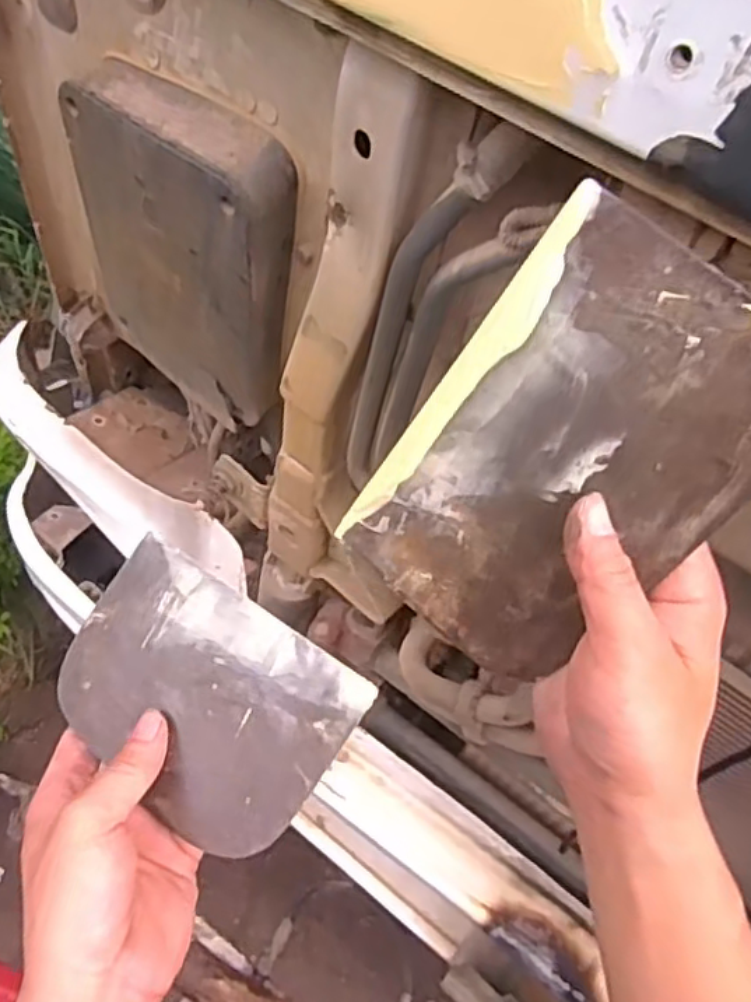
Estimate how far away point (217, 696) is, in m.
0.39
